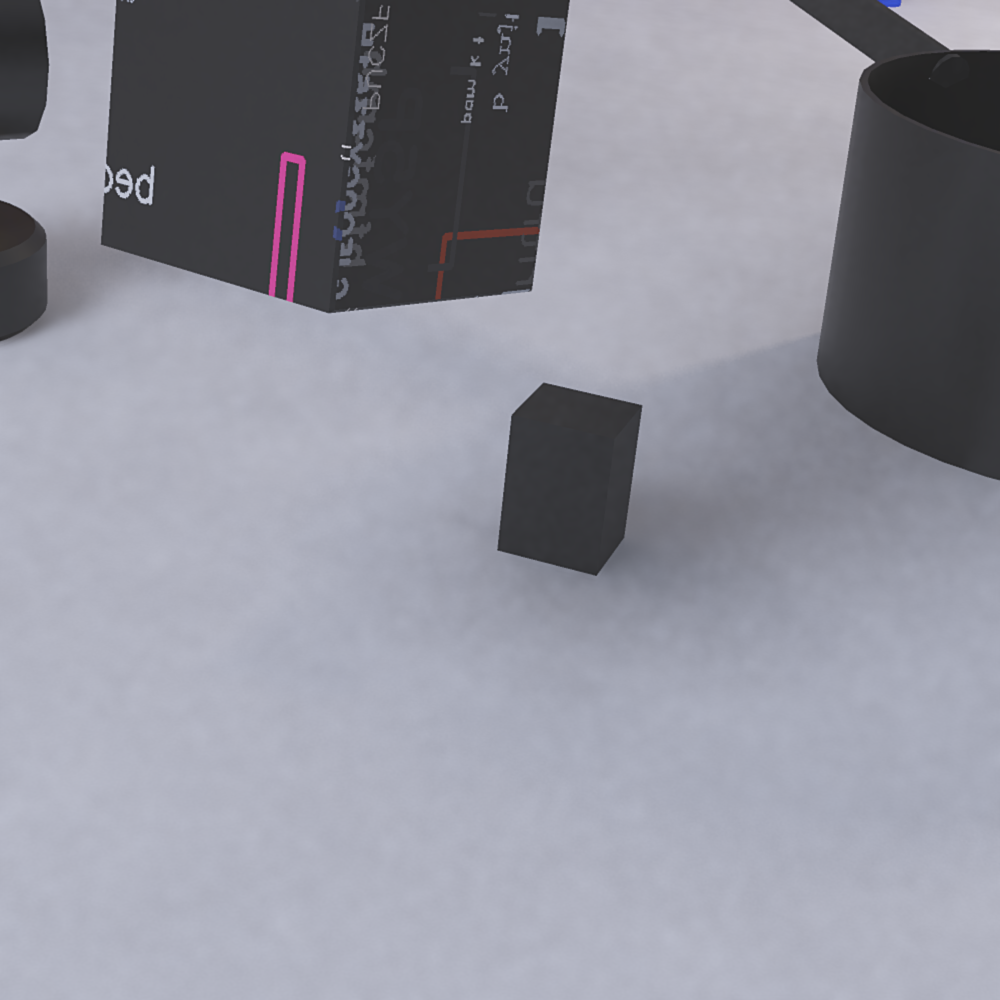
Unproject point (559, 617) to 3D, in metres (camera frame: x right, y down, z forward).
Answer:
(0.018, 0.035, 0.558)

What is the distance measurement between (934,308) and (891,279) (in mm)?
23

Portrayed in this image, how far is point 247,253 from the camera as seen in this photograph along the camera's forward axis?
0.39m

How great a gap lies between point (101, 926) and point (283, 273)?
5.90 inches

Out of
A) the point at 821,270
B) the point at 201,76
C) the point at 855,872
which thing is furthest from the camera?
the point at 821,270

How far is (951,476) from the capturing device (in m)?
0.68

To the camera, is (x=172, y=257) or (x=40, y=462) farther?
(x=40, y=462)

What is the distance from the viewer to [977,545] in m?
0.63

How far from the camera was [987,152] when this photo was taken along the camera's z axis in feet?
2.10

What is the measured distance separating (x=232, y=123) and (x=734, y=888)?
0.695 ft

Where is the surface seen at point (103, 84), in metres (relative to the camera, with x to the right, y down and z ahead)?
(-0.220, -0.230, 1.047)

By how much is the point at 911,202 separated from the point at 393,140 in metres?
0.34

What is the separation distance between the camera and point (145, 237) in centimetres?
41.1

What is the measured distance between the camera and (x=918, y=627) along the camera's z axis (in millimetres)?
574

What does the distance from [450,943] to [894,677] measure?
0.18 metres

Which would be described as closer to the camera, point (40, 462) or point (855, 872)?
point (855, 872)

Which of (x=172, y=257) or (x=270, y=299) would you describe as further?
(x=270, y=299)

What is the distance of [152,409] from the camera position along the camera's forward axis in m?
0.66

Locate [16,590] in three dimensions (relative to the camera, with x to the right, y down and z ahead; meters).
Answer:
(-0.139, 0.026, 0.543)

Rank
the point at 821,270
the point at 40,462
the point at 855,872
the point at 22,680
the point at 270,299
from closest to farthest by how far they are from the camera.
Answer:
1. the point at 855,872
2. the point at 22,680
3. the point at 40,462
4. the point at 270,299
5. the point at 821,270

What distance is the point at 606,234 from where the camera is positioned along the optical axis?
0.89 m

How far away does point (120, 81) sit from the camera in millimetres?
408
